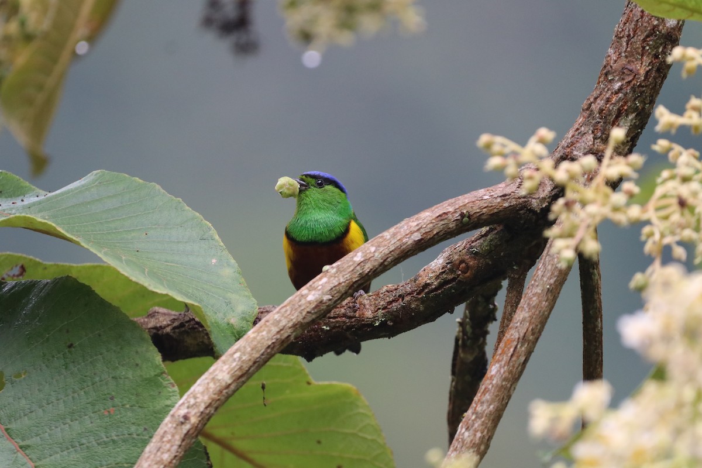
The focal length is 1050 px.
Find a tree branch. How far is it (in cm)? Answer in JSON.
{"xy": [379, 303], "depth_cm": 68.1}
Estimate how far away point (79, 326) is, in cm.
63.3
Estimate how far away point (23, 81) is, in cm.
43.6
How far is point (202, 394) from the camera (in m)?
0.52
